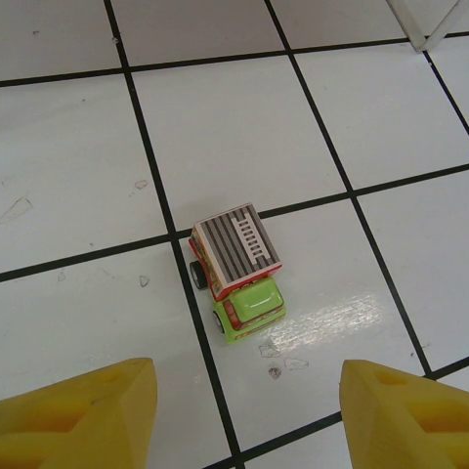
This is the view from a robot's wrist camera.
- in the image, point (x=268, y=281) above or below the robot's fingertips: Above.
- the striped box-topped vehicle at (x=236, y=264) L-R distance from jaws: 0.4cm left.
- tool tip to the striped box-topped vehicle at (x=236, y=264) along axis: 5.9cm.
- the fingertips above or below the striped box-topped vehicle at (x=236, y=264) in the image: Below.
